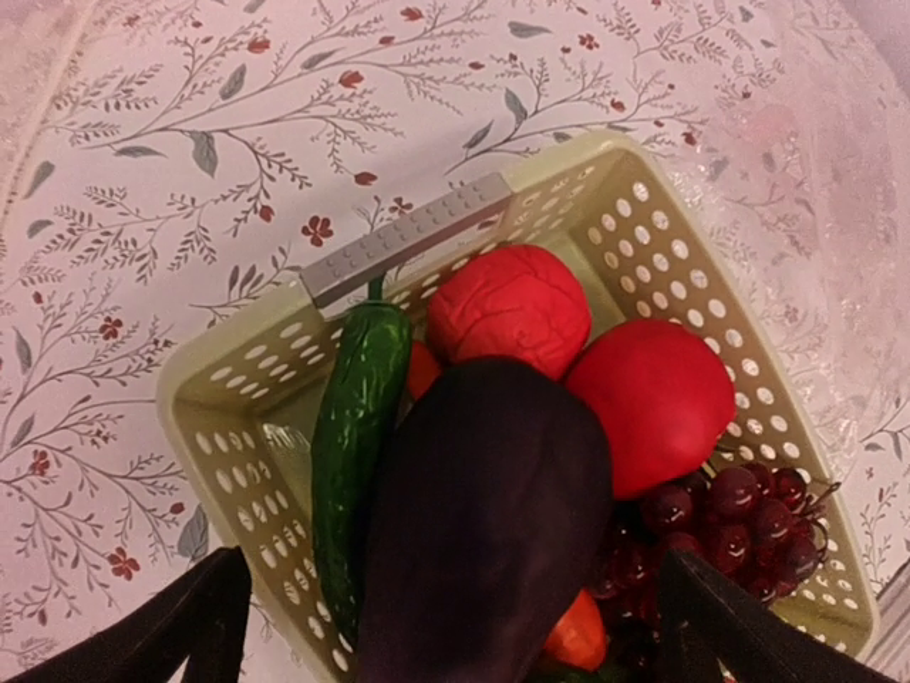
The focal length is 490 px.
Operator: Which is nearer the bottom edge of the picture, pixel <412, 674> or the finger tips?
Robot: pixel <412, 674>
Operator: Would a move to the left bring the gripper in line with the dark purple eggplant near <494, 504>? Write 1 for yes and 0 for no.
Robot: 0
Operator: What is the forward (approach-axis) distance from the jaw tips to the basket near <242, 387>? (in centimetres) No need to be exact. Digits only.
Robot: 9
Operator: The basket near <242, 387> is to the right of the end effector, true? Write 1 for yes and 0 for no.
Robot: 0
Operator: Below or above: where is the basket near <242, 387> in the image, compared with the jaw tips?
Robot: above
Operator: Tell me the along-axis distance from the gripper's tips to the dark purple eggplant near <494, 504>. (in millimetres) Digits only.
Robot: 32
